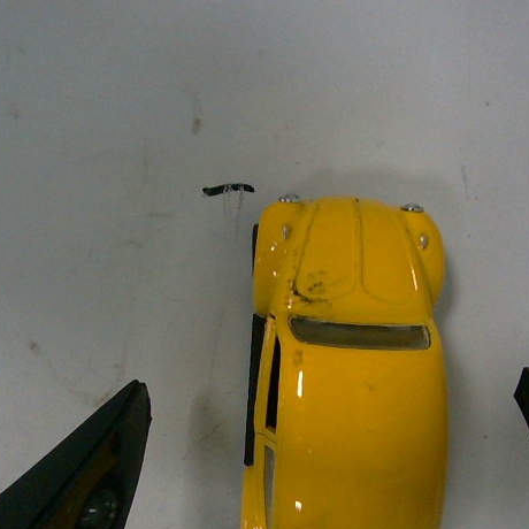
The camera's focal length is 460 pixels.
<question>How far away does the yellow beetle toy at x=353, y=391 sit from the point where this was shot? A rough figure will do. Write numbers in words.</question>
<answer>Four inches.</answer>
